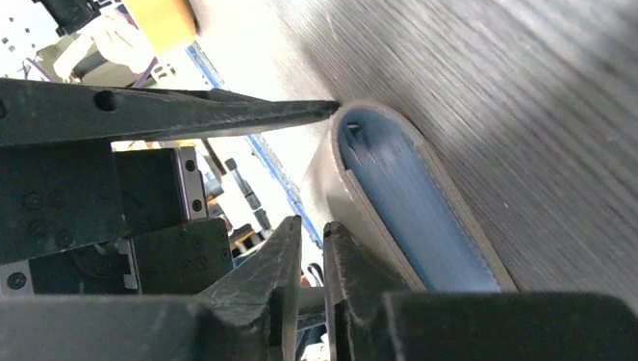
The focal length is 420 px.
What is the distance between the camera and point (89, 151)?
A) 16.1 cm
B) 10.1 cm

A

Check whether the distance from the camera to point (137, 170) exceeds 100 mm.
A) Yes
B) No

A

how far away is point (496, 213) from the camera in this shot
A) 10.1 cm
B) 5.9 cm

A

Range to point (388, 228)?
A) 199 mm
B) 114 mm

B

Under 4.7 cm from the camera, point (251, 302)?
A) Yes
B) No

B

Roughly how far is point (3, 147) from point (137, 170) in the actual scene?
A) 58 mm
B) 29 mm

A

